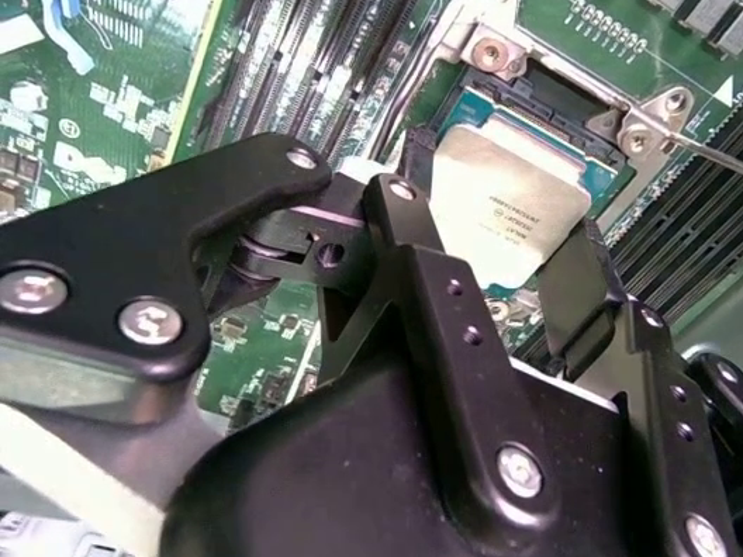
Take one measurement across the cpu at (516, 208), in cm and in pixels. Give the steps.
Physical size ≈ 4.1 cm
Opposite edges: (434, 157), (564, 238)
Size in the image = √((564 - 434)² + (238 - 157)²) = 153 px
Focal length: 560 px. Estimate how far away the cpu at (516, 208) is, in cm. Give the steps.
Distance from the camera = focal length · physical size / size in the image = 560 · 4.1 / 153 = 15.0 cm
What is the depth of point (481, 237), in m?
0.149
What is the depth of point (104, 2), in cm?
13.1
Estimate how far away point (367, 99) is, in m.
0.145
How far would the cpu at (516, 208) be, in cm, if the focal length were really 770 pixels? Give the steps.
Distance from the camera = focal length · physical size / size in the image = 770 · 4.1 / 153 = 20.6 cm
